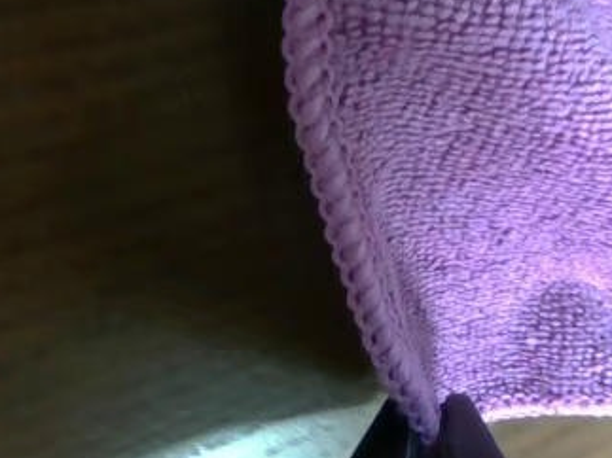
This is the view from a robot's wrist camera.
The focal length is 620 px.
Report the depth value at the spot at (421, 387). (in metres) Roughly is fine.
0.09 metres
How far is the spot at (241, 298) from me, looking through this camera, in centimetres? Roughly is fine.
9 centimetres
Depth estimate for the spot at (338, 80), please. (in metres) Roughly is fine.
0.08 metres
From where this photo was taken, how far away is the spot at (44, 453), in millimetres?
89 millimetres
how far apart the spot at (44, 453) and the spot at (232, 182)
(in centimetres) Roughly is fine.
4 centimetres
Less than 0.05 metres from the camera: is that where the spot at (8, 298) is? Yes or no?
no
